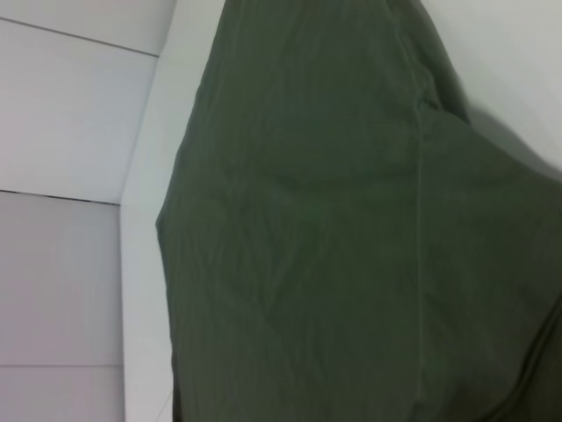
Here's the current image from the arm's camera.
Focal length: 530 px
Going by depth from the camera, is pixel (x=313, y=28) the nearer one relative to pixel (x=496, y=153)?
no
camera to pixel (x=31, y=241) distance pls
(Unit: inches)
roughly 42.1 in
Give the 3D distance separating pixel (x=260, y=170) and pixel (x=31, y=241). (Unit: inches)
roughly 30.7 in
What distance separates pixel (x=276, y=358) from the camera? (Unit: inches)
roughly 15.6 in
